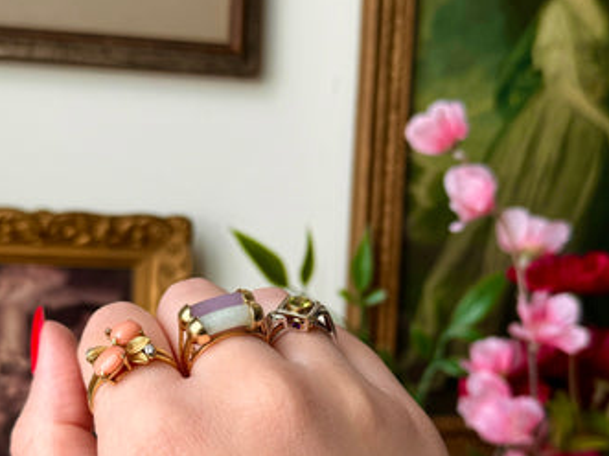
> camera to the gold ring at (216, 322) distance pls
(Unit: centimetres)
Roughly 20.7 cm.
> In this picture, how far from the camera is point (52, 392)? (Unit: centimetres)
21.2 cm, roughly.
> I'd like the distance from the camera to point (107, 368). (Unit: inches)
Maybe 7.9 in.
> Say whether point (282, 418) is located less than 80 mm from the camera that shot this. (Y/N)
N
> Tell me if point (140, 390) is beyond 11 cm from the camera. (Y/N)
Y
